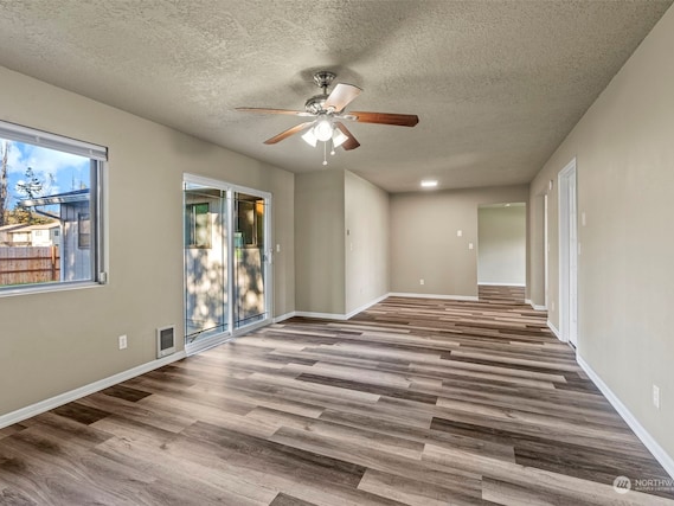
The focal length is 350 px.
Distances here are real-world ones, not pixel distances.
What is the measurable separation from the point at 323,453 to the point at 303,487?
314mm

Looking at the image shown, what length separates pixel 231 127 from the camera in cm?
366

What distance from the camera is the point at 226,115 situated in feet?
10.9

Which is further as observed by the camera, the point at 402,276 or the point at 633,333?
the point at 402,276

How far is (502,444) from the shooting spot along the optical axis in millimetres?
2194

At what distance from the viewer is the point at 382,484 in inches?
71.8

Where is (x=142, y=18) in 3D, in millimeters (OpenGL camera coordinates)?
(-1085, 1307, -1890)

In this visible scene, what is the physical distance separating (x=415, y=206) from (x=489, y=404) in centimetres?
606

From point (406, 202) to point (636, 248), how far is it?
618 cm

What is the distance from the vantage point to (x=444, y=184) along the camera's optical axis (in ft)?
23.9

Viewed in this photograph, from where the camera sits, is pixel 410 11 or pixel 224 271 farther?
pixel 224 271

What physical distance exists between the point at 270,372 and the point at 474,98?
3128 millimetres

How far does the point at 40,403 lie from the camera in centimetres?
254

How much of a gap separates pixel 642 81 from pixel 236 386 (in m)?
3.69

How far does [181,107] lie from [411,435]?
3.26 m

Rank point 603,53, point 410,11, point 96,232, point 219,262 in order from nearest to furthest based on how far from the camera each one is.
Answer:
point 410,11, point 603,53, point 96,232, point 219,262

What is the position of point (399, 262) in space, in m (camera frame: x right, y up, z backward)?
(1.51, -0.23, -8.51)

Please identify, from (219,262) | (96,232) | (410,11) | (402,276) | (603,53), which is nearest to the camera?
(410,11)

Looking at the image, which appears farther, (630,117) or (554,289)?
(554,289)

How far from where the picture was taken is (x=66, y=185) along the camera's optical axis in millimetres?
2796

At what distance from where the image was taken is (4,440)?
2160 millimetres

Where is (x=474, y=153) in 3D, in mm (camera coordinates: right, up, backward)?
(1889, 1375, -4893)

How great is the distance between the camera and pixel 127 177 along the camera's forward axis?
3.20 m
